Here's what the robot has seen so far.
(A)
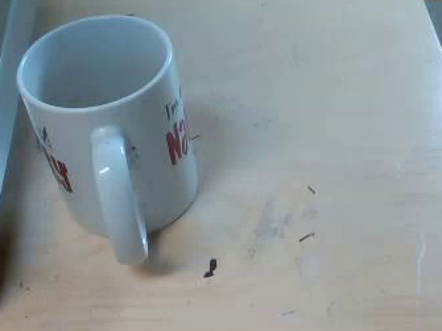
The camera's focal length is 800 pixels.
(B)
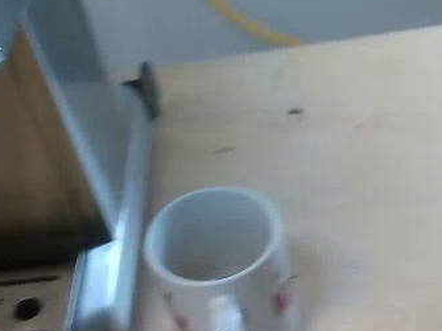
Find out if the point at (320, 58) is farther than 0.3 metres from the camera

Yes.

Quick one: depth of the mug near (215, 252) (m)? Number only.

0.526

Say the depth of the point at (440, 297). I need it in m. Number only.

0.525

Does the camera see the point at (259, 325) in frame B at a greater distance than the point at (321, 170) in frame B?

No.

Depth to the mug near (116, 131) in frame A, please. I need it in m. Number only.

0.401

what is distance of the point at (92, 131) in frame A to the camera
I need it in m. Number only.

0.400

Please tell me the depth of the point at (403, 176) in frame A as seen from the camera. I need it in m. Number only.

0.466

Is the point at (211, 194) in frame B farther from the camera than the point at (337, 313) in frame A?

Yes.

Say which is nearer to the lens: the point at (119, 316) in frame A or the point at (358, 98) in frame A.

point at (119, 316) in frame A

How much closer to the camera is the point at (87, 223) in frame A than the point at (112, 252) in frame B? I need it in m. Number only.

0.083

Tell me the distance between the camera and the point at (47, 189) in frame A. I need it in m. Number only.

0.495

